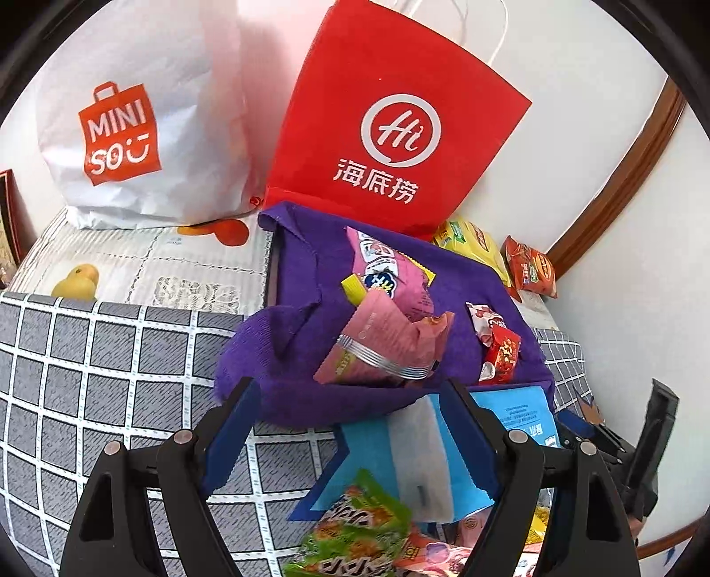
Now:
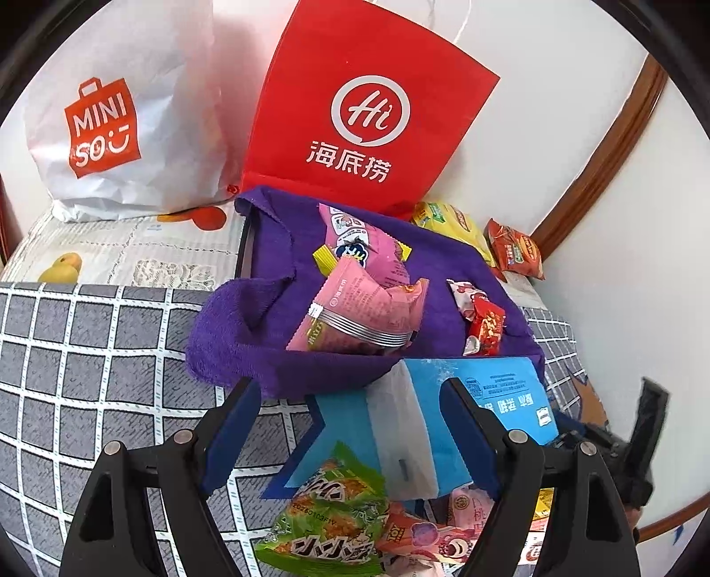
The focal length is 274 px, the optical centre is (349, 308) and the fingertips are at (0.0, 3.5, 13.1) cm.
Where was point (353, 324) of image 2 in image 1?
[381, 357]
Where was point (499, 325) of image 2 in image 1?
[515, 352]
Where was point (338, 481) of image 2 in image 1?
[365, 510]
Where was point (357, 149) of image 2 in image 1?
[386, 169]
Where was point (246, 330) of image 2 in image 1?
[274, 359]
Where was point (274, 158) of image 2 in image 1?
[299, 174]
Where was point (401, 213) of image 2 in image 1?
[423, 234]
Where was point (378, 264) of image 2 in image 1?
[406, 296]
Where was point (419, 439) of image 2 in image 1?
[438, 468]
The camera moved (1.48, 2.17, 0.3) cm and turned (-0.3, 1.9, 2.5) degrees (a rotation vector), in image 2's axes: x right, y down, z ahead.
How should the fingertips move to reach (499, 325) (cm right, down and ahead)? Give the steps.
Match in image 1: (515, 352)
Lens distortion: too large to triangulate
Depth ≈ 26.4 cm
Right of the camera ≈ 16.3 cm
Down from the camera ≈ 1.9 cm
Offset = (right, down, depth) − fingertips = (16.3, 1.9, 26.4) − (0.0, 3.5, 13.1) = (16.3, -1.6, 13.3) cm
Between the fingers? no
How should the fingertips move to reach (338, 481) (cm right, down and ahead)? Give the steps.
Match in image 1: (365, 510)
Lens distortion: too large to triangulate
Depth ≈ 11.4 cm
Right of the camera ≈ -0.6 cm
Down from the camera ≈ 8.5 cm
Offset = (right, down, depth) − fingertips = (-0.6, 8.5, 11.4) − (0.0, 3.5, 13.1) = (-0.6, 5.0, -1.7) cm
Between the fingers? no
